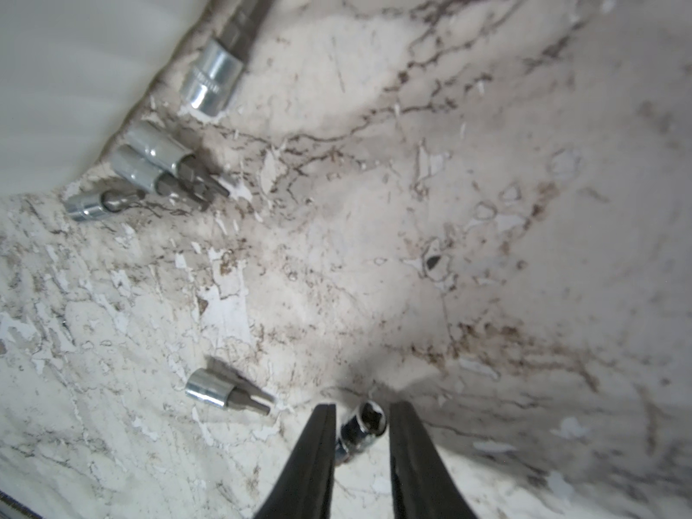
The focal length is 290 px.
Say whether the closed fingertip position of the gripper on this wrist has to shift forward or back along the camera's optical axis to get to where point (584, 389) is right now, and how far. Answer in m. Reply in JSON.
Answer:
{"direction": "back", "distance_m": 0.021}

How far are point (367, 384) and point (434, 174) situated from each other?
0.066 meters

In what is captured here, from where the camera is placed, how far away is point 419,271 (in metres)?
0.082

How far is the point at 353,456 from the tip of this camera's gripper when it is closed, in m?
0.020

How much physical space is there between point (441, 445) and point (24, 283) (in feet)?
0.701

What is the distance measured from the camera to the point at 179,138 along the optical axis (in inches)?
3.92

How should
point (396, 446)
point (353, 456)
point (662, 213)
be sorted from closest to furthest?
point (662, 213)
point (396, 446)
point (353, 456)

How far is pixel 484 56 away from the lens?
64 mm

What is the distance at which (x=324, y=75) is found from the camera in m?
0.077

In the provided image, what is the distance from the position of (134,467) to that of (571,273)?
0.227 meters

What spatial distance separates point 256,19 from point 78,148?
2.76 inches

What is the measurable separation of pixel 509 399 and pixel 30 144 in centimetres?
15.1

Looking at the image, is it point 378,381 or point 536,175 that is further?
point 378,381

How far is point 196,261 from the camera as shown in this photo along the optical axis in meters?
0.111

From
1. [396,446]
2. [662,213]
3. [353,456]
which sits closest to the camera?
[662,213]

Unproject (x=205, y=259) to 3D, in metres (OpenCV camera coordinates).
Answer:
(-0.052, 0.000, 0.109)

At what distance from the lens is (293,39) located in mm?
78

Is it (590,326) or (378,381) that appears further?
(378,381)

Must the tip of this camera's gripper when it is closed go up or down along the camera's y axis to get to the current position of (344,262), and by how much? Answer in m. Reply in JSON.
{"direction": "up", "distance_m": 0.049}

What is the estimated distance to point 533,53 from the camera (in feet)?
0.199

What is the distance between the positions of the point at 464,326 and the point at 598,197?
0.042 metres

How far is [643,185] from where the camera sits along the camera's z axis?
60 mm

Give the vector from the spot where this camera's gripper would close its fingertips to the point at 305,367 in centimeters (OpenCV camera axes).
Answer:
(-1.8, -1.4, 1.0)

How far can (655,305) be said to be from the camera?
64mm

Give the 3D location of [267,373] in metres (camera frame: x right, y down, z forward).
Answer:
(-0.030, 0.041, 0.113)

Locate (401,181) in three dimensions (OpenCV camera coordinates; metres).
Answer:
(0.015, -0.019, 0.077)
